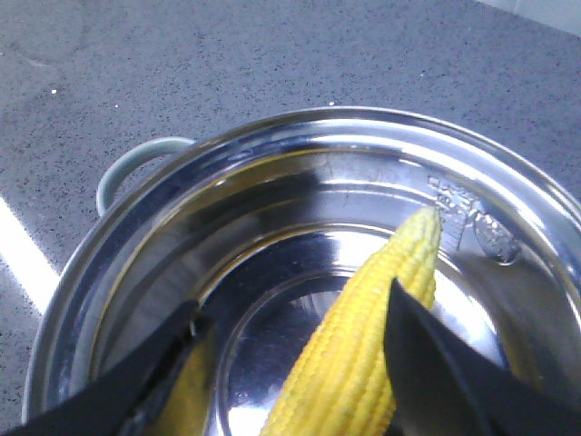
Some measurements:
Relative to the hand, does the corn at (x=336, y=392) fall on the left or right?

right

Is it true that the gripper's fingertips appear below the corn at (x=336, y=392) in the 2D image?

no

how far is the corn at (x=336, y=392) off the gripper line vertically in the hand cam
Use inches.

down: 1.6 in

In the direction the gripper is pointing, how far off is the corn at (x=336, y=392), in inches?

0.8 in

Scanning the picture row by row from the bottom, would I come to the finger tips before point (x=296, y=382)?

no

